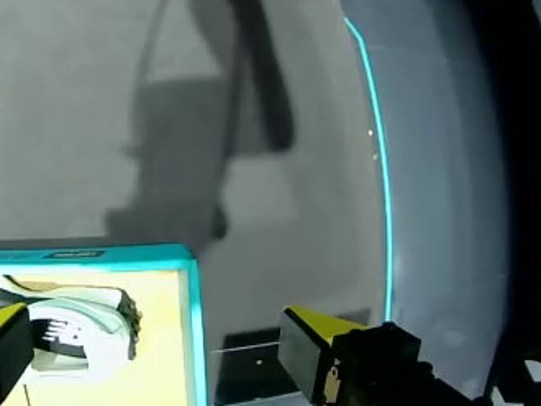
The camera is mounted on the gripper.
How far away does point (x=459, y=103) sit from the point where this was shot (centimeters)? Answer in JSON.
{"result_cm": 163.3}
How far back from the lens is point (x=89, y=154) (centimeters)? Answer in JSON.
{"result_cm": 35.7}
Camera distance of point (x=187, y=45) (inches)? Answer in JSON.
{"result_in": 15.7}
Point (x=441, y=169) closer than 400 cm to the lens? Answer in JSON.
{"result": true}
